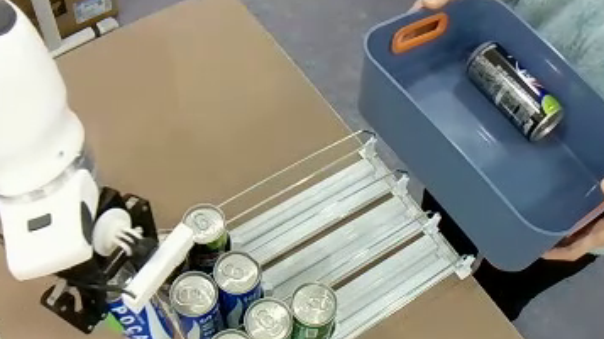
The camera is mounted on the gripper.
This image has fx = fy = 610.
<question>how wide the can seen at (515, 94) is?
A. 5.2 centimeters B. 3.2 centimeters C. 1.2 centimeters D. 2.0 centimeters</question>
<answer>A.</answer>
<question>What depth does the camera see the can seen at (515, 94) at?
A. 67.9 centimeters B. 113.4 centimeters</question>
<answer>A.</answer>
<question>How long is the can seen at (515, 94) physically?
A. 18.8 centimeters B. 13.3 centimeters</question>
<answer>B.</answer>
